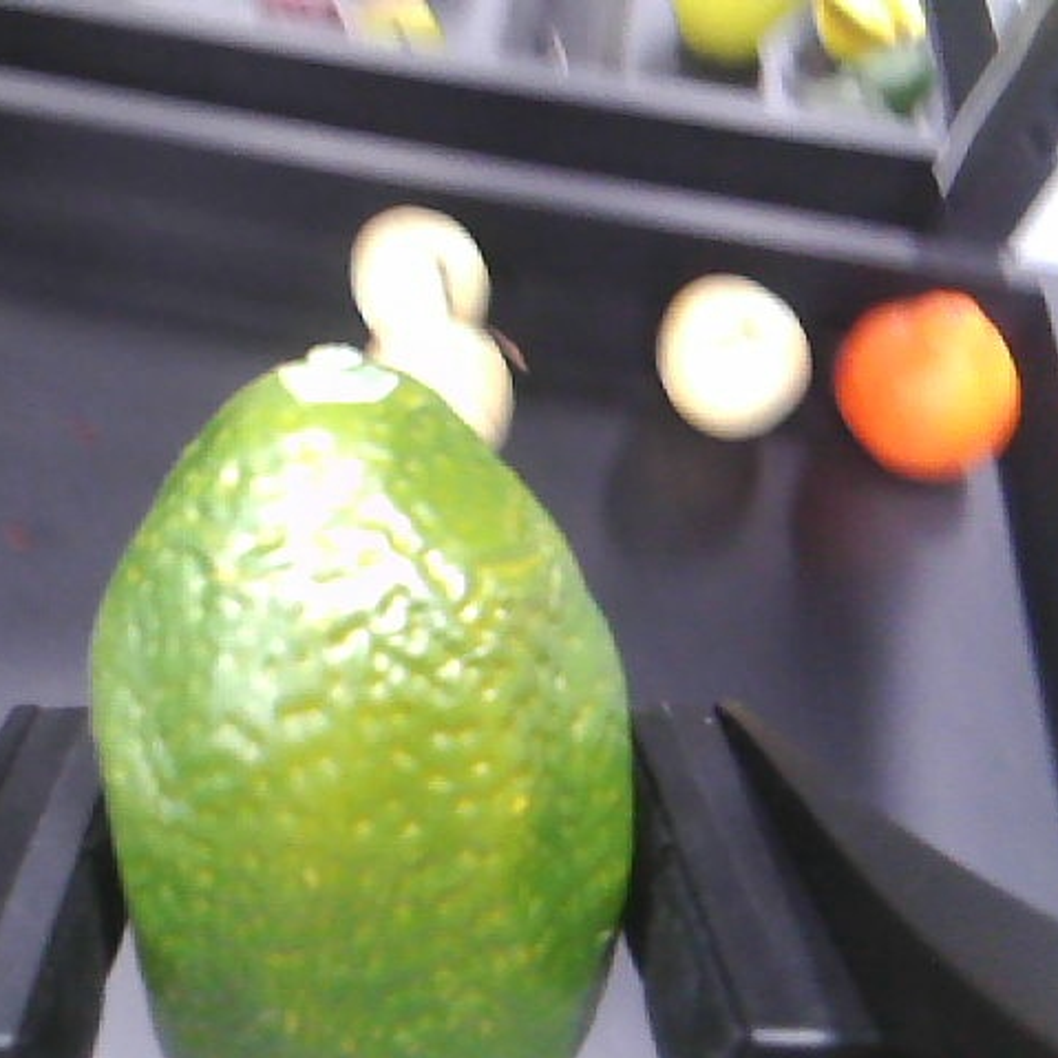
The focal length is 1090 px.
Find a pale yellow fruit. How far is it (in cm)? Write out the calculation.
Pixel: (732, 352)
Endpoints: (674, 300), (787, 412)
Span in the image = sqrt((787 - 674)^2 + (412 - 300)^2) = 159 px
Physical span ≈ 9.5 cm
Depth = focal length * physical span / span in the image = 1090 * 9.5 / 159 = 65.1 cm
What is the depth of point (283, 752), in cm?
9.4
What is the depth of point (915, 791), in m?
0.541
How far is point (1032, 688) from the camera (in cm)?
58.0
